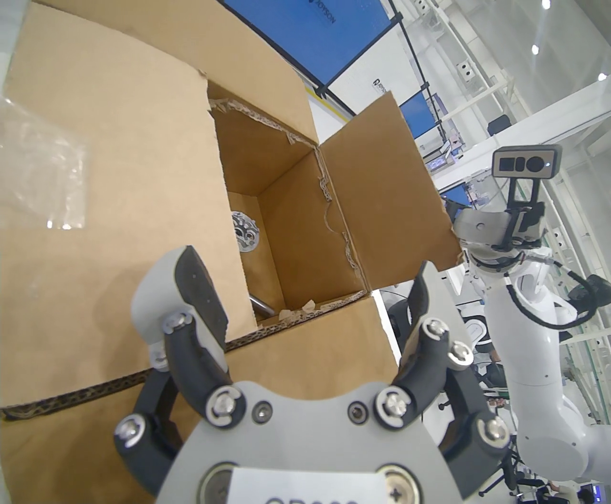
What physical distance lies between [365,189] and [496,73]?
357.23 inches

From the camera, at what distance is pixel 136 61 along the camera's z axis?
0.502ft

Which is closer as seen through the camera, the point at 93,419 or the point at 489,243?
the point at 93,419

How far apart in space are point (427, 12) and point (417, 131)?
3.159m

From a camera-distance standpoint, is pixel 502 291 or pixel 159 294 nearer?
pixel 159 294

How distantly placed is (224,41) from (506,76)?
9.208 meters

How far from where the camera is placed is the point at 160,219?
0.136 meters

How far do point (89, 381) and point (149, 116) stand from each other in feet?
0.528

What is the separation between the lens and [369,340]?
0.848 ft

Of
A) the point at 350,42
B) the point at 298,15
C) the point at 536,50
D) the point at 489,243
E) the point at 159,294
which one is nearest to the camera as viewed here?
the point at 159,294

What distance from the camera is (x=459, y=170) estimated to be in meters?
6.674

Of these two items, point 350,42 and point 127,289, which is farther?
point 350,42

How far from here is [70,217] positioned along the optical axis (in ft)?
0.335

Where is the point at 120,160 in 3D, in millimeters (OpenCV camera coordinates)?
(-113, -54, 128)

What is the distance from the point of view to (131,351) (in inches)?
4.18

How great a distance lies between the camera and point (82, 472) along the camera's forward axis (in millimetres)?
79

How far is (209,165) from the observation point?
0.177m

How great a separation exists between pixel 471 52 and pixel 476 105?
4.931 feet

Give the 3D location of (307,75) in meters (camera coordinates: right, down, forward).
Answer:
(-0.056, -2.043, 2.563)

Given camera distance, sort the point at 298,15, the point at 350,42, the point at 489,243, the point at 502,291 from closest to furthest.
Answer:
the point at 489,243
the point at 502,291
the point at 298,15
the point at 350,42

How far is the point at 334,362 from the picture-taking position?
205mm

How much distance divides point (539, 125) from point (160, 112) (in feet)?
28.059

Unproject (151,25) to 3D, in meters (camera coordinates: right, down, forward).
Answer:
(-0.134, -0.189, 0.171)
